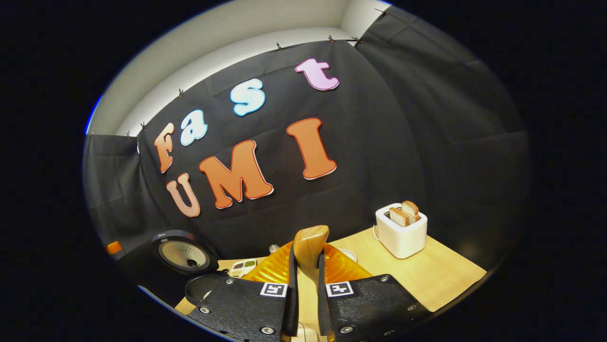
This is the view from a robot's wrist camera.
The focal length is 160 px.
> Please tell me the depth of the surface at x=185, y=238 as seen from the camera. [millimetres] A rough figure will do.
315 mm.
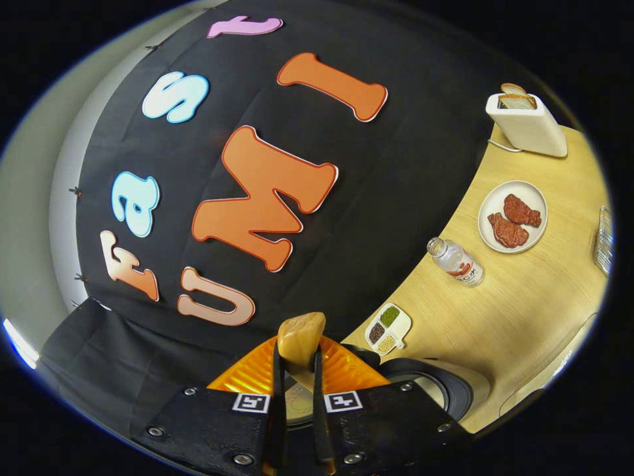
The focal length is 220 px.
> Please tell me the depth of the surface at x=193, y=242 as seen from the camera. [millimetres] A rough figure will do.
557 mm.
